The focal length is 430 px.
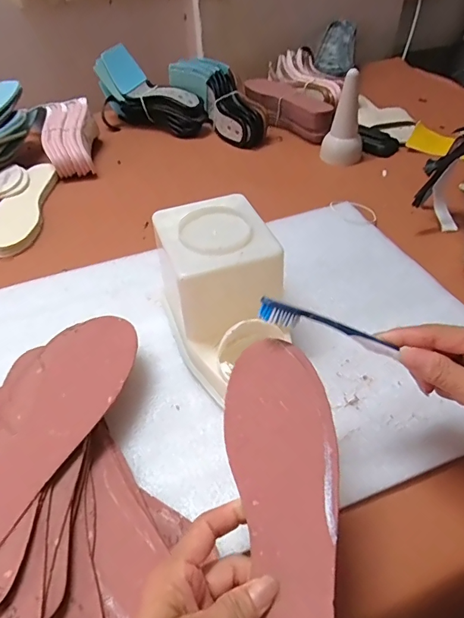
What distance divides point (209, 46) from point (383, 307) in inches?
31.72

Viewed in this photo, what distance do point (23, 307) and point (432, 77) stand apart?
0.91 metres

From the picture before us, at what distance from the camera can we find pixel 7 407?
1.192 ft

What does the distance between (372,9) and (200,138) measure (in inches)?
23.09

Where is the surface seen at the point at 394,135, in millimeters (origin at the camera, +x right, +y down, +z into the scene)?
(282, -301, 746)

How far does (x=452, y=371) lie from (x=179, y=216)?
271mm

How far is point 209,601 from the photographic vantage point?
0.25 m

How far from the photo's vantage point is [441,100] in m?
0.84

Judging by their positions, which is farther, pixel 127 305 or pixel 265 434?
pixel 127 305

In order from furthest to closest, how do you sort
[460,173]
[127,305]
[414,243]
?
[414,243] → [460,173] → [127,305]

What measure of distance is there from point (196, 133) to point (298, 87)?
218mm

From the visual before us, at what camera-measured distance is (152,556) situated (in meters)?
0.30

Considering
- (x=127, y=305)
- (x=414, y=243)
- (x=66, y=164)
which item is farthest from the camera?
(x=66, y=164)

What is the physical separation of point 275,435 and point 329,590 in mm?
90

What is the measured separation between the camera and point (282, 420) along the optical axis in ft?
0.95

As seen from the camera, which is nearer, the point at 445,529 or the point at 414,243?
the point at 445,529

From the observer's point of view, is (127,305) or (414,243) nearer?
(127,305)

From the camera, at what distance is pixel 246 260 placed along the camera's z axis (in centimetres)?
37.6

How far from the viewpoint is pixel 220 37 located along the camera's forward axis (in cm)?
97.2

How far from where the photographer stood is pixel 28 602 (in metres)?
0.26

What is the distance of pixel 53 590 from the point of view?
0.887 ft

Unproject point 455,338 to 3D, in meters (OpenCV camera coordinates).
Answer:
(0.151, 0.020, 0.292)

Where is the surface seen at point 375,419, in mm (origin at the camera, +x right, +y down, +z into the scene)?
(127, 98, 382)
